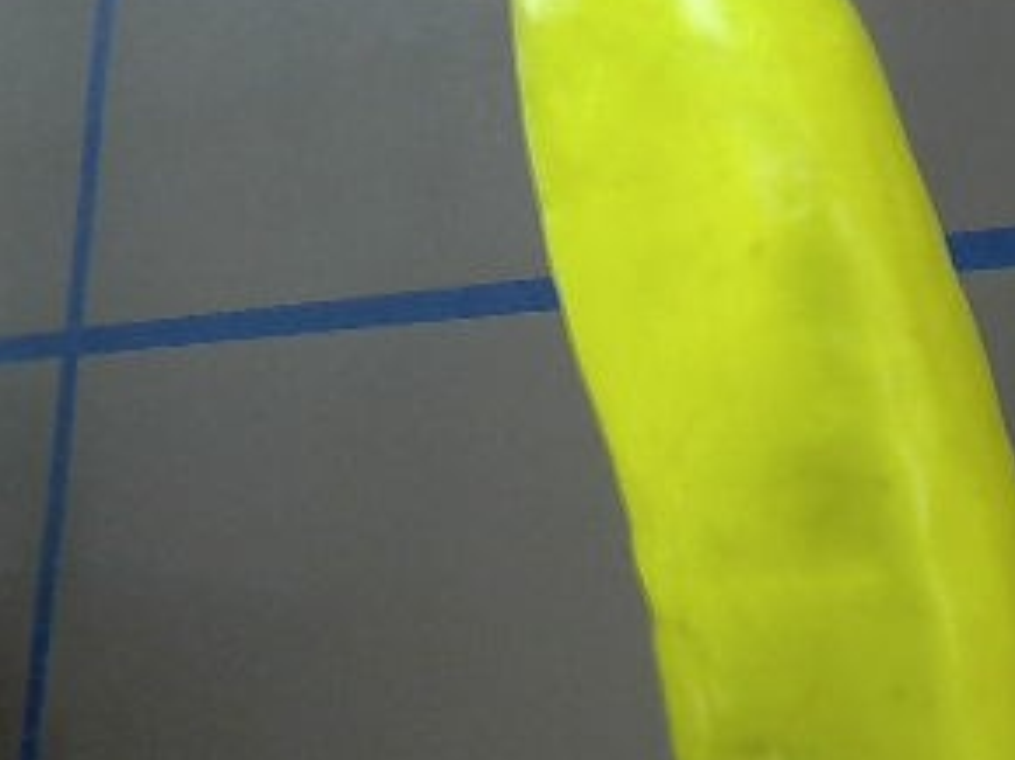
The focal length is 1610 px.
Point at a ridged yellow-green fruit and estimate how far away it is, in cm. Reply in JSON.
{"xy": [876, 751], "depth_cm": 13.6}
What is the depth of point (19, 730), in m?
0.593
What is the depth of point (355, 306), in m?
0.536
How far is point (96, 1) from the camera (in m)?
0.657
